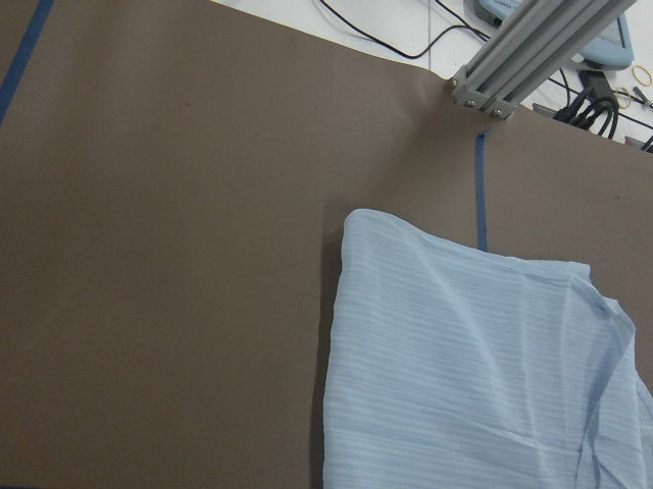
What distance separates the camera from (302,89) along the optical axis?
42.5 centimetres

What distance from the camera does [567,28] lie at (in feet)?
1.278

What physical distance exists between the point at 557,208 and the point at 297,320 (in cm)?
30.3

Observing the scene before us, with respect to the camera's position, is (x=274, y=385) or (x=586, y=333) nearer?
(x=274, y=385)

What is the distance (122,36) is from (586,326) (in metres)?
0.476

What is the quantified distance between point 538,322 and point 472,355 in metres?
0.081

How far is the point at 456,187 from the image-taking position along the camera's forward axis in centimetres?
44.5

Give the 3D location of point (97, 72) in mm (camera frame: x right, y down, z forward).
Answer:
(-176, -134, 362)

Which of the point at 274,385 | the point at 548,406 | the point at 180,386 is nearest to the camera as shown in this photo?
the point at 180,386

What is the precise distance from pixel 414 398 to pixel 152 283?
0.206 metres

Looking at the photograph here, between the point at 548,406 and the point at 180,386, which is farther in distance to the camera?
the point at 548,406

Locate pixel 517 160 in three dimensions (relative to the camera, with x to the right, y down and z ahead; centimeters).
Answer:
(19.5, -8.9, 48.5)

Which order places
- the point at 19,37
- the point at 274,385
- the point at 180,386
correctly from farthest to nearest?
the point at 19,37 > the point at 274,385 > the point at 180,386

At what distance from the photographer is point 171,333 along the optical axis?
0.314 meters

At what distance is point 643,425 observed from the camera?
1.382ft

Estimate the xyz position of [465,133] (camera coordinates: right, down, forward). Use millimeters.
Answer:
(138, -113, 473)

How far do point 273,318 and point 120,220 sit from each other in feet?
0.415

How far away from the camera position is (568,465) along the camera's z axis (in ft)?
1.237

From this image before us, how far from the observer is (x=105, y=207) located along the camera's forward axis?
329mm

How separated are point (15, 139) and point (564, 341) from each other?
46.6 cm

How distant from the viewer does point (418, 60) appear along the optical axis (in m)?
0.648

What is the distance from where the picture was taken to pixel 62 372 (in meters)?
0.285

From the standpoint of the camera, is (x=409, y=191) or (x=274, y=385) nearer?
(x=274, y=385)
